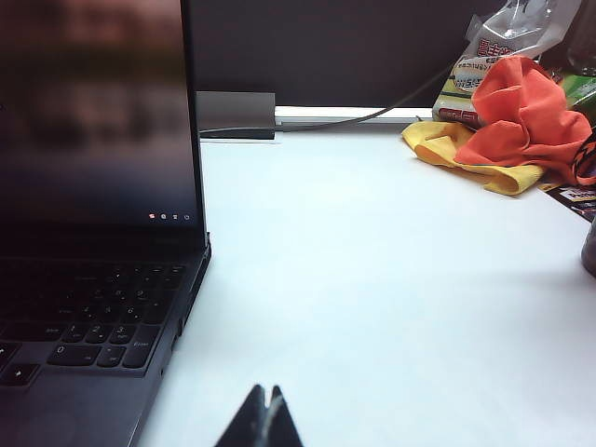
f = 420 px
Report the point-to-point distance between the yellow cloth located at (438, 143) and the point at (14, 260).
0.548 m.

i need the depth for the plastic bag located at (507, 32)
0.666 m.

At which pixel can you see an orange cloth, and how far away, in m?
(517, 115), 0.579 m

